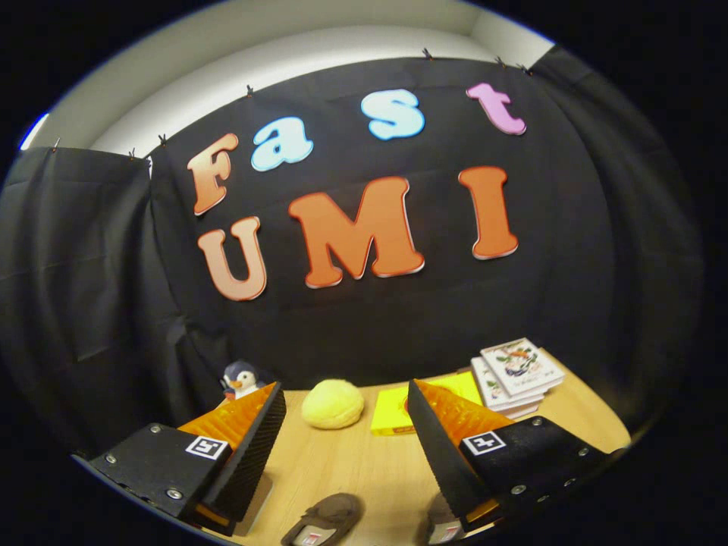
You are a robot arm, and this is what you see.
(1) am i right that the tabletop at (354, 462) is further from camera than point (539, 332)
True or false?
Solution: False
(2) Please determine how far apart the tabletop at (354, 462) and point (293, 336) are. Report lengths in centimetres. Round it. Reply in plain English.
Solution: The distance from the tabletop at (354, 462) to point (293, 336) is 57 cm.
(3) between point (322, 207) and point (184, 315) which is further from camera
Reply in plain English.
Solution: Of the two, point (322, 207) and point (184, 315), the farther is point (184, 315).
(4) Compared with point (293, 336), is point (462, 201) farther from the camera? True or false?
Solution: False
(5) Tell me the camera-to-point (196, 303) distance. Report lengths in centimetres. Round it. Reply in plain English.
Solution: From the lens, point (196, 303) is about 95 cm away.
